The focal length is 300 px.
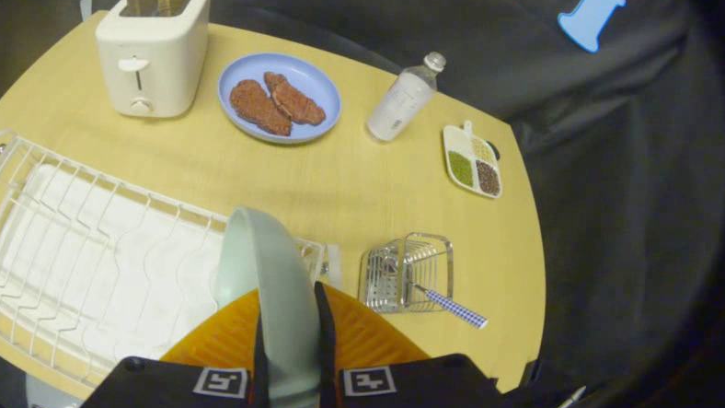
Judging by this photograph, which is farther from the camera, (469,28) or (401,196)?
(469,28)

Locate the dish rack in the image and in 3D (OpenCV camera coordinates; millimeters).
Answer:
(70, 263), at (-327, 97, 219)

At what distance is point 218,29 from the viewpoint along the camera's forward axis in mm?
477

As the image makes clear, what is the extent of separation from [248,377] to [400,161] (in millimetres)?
474

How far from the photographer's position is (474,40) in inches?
24.01

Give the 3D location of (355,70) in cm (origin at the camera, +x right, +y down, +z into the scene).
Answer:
(-0.4, -31.6, 57.3)

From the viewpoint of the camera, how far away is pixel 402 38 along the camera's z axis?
0.645 meters

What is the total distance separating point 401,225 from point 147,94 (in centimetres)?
42.1

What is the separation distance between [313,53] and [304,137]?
28.6cm

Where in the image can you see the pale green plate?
(276,290)

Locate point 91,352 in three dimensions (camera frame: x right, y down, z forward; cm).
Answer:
(-28.2, 21.2, 19.1)

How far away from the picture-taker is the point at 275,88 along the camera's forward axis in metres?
0.441

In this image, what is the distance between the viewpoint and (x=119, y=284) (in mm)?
244

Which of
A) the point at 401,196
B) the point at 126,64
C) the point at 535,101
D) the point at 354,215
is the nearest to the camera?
the point at 126,64

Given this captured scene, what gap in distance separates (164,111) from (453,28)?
0.666 m

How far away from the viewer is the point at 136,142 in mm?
320

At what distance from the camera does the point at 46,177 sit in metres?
0.230

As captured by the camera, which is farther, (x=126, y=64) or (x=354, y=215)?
(x=354, y=215)

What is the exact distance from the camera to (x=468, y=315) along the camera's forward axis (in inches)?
10.46
